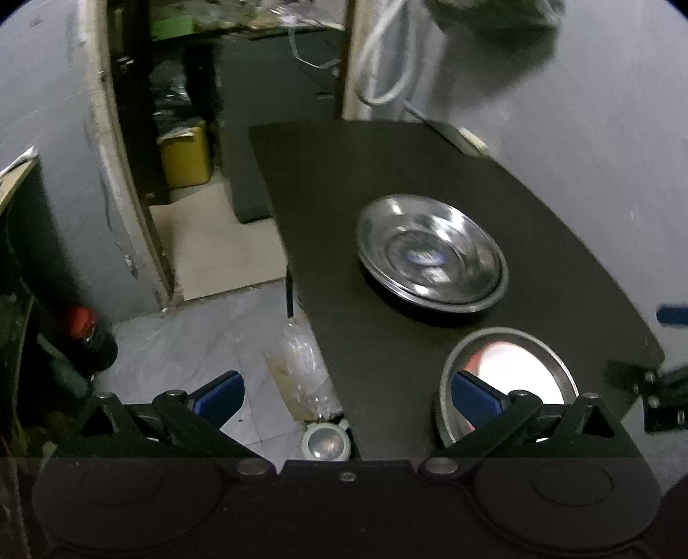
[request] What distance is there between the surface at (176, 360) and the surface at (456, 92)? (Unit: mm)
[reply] The distance is about 1174 mm.
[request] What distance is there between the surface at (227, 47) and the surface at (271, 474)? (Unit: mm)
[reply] The distance is about 1242 mm.
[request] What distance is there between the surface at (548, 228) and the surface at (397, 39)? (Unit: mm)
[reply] The distance is about 663 mm.
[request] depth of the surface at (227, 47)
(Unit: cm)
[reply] The surface at (227, 47) sits about 81.1 cm away.
